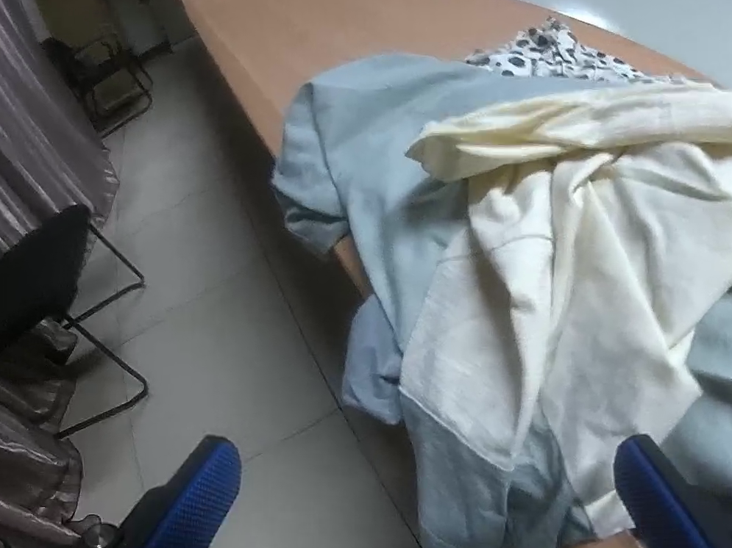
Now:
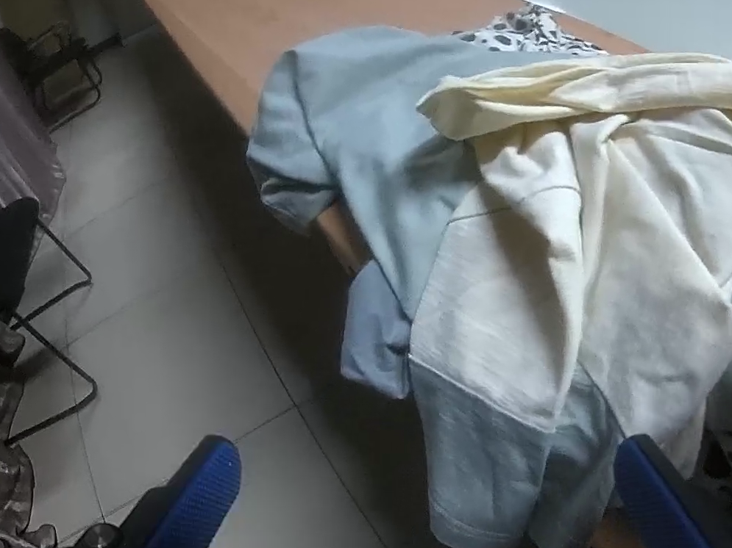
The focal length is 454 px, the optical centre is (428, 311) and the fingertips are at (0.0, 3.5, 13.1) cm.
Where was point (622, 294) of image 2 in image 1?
[578, 345]
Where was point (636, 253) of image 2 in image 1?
[595, 305]
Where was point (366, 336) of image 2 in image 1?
[363, 367]
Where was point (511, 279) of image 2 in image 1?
[485, 322]
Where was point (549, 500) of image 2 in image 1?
[516, 529]
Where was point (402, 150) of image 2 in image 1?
[402, 188]
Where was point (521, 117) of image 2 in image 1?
[504, 160]
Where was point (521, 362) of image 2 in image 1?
[488, 401]
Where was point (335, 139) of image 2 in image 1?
[348, 172]
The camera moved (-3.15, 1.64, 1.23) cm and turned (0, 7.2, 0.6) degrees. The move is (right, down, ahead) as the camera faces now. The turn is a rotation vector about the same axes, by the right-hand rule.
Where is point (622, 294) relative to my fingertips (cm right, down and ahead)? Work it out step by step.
Match in image 1: (578, 345)
Lens distortion: small
With the camera's turn undone = (578, 345) rotated by (0, -7.2, -0.6) degrees = (517, 343)
Shift in x = 517 − 622 = -105 px
Pixels from centre = 517 − 428 = 89 px
Depth = (focal length × move right − pixels from centre × move ahead) ÷ shift = (454 × (-3.15) − 89 × 1.23) ÷ (-105) = (-1430.1 − 109.47) ÷ (-105) = -1539.57 ÷ (-105) = 14.7 cm
Right of the camera ≈ 6.7 cm
Down from the camera ≈ -0.6 cm
Offset = (right, down, depth) − fingertips = (6.7, -0.6, 14.7) − (0.0, 3.5, 13.1) = (6.7, -4.1, 1.6) cm
Is that point where the fingertips would close? no
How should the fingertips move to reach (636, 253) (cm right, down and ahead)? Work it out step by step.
Match in image 1: (595, 305)
Lens distortion: too large to triangulate
Depth ≈ 13.7 cm
Right of the camera ≈ 6.8 cm
Down from the camera ≈ -1.9 cm
Offset = (right, down, depth) − fingertips = (6.8, -1.9, 13.7) − (0.0, 3.5, 13.1) = (6.8, -5.4, 0.6) cm
Is that point where the fingertips would close? no
